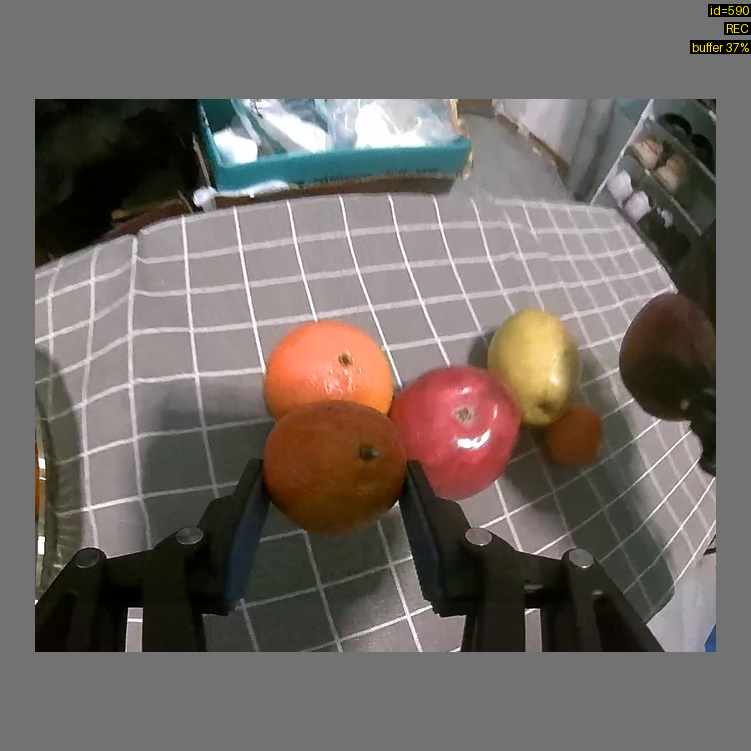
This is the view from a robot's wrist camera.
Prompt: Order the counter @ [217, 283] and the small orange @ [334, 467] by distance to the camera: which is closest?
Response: the small orange

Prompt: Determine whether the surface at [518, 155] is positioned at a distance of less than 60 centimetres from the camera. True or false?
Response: false

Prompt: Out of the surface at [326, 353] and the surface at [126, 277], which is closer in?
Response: the surface at [326, 353]

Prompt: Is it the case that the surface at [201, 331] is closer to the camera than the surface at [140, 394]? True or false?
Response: false

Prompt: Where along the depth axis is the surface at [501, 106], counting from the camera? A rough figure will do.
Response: 137 centimetres

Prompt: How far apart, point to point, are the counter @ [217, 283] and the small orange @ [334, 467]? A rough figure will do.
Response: 18 centimetres

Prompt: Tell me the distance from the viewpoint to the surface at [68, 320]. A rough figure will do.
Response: 18 centimetres

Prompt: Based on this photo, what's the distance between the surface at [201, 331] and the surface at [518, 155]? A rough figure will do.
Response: 159 centimetres

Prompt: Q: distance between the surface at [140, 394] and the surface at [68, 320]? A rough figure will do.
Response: 10 centimetres

